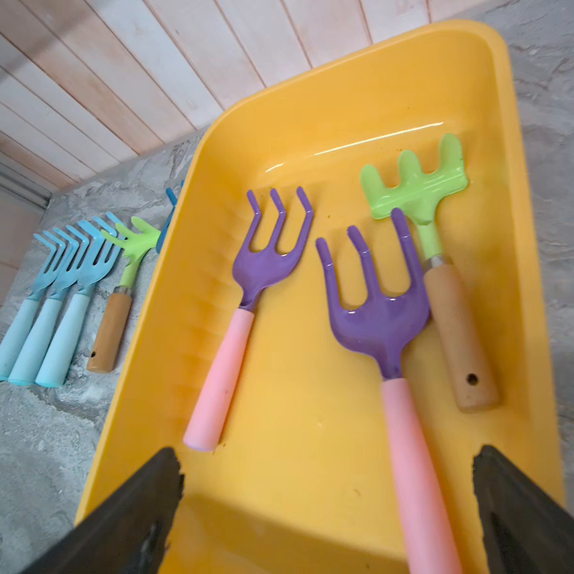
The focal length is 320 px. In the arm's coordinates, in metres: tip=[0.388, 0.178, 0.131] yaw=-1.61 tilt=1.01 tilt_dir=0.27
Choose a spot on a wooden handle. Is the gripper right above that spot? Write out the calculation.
Wooden handle: at (464, 353)
Where the gripper would land: (412, 465)
Error right in the image ≈ 0.036 m
Error up in the image ≈ 0.052 m
Image right, in the arm's axes = (cos(yaw), sin(yaw)) = (cos(-1.61), sin(-1.61)) = (-0.039, -0.999)
Image up, in the arm's axes = (-sin(yaw), cos(yaw)) = (0.999, -0.039)
Move = error right × image right + error up × image up = 0.036 × (-0.039, -0.999) + 0.052 × (0.999, -0.039) = (0.051, -0.038) m
Goal = tip + move = (0.388, 0.178) + (0.051, -0.038) = (0.439, 0.140) m
Distance to move = √(0.051² + (-0.038)²) = 0.064 m
Lined up (within 0.02 m)? 0.064 ≥ 0.02, so no
